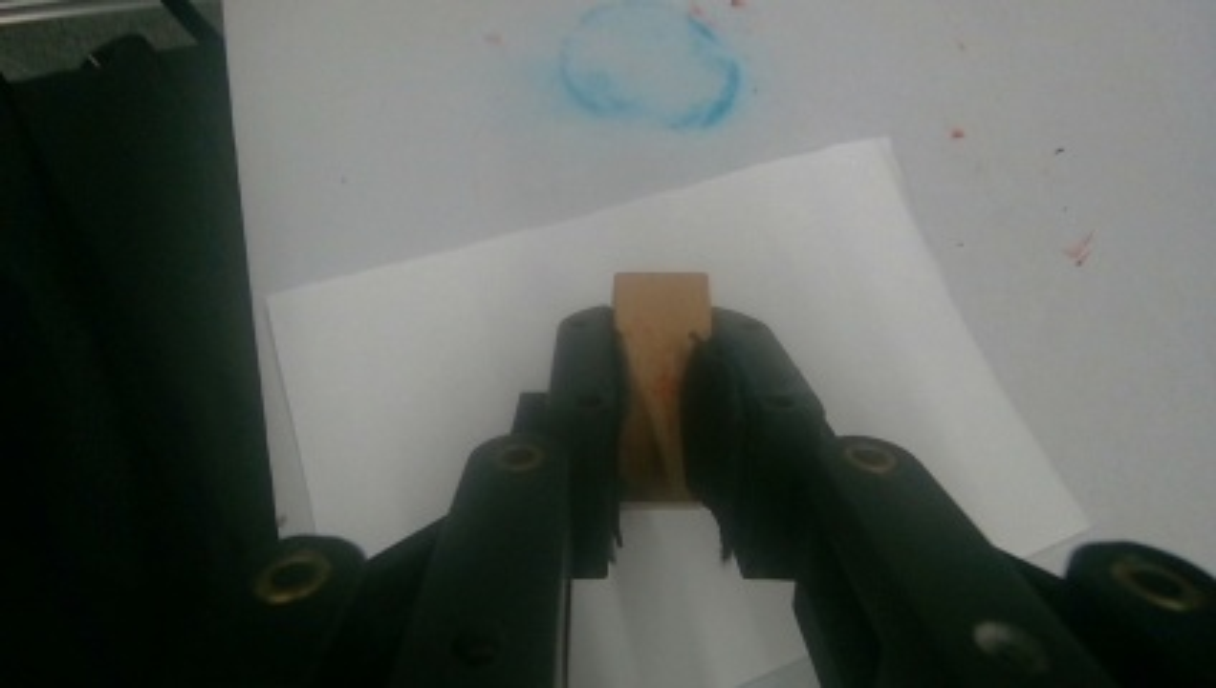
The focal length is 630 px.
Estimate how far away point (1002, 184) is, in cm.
16.3
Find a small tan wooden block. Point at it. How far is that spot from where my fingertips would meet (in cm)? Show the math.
Where the fingertips would meet: pixel (656, 380), depth ≈ 11.2 cm
Small tan wooden block: pixel (661, 299), depth ≈ 10.4 cm
Forward = object depth - fingertip depth = 10.4 - 11.2 = -0.8 cm
Right of the fingertips ≈ 0.0 cm
Down from the fingertips ≈ -1.4 cm
Total distance = √(forward² + right² + down²) = √((-0.8)² + 0.0² + (-1.4)²) = 1.6 cm
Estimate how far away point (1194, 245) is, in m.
0.162
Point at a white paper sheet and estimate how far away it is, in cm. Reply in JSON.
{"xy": [411, 339], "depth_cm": 13.4}
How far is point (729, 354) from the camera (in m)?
0.092
